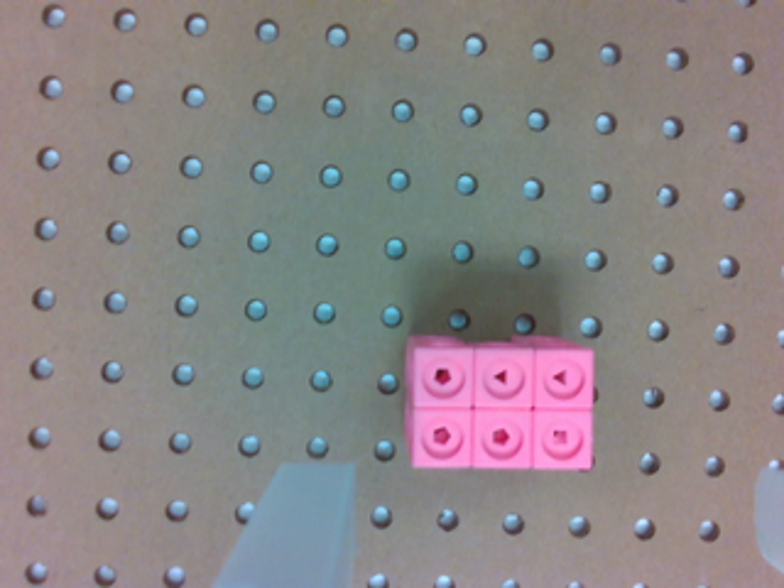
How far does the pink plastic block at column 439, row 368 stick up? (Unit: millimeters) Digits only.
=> 40
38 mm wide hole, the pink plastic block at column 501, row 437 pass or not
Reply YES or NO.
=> YES
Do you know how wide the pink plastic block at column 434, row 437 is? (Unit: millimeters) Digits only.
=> 21
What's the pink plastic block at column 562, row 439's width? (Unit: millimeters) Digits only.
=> 18
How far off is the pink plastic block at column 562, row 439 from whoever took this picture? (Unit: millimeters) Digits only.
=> 251
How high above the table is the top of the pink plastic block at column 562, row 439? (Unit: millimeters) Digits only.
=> 41
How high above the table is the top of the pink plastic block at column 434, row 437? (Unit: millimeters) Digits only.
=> 40
